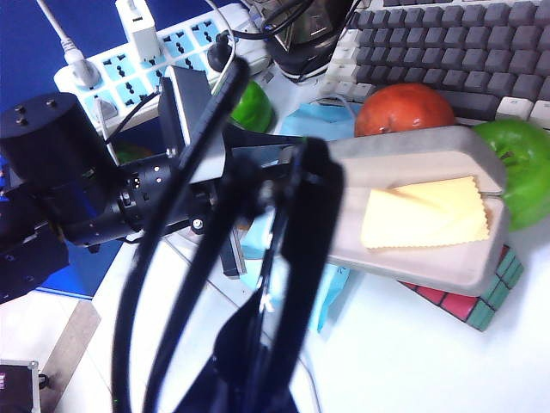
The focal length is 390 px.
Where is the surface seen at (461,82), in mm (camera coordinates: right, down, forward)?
(153, -103, 330)

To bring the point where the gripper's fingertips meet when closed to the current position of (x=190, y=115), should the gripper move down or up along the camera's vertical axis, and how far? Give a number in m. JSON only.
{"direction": "up", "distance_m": 0.087}

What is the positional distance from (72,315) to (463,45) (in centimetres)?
235.3

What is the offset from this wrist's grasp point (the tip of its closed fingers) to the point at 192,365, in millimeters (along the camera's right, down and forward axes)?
(-96, 154, 373)

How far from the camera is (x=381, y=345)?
33.8cm

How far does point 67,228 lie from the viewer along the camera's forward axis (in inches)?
11.70

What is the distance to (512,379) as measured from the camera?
27.3cm

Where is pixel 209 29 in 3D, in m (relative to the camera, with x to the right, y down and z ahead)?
(-0.099, -0.247, 0.552)

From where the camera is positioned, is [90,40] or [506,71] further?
[90,40]

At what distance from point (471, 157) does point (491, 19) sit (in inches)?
6.66

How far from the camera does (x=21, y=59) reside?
1.543ft

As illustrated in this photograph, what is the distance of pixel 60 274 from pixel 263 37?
454 mm

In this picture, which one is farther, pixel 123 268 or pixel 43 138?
pixel 123 268

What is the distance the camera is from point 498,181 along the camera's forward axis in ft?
0.803

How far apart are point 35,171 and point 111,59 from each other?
288mm

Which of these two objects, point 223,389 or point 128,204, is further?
point 128,204

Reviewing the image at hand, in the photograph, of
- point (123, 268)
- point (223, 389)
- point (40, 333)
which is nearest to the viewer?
point (223, 389)

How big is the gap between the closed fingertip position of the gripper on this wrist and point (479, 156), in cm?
19.6

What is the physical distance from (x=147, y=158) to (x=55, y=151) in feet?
0.219

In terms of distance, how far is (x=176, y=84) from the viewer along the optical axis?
0.220 meters

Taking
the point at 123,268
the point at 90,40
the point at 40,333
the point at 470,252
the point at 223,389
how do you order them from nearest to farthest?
the point at 223,389 → the point at 470,252 → the point at 90,40 → the point at 123,268 → the point at 40,333

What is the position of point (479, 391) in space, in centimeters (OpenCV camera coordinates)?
(14.4, 13.4, 28.3)

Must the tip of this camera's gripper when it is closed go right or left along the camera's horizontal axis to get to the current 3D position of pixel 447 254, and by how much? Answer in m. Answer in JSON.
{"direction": "right", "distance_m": 0.113}

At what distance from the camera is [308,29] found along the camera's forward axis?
47.2 cm

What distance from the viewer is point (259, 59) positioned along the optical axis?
54.8 centimetres

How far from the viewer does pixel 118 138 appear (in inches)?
21.09

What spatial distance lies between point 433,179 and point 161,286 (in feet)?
1.380
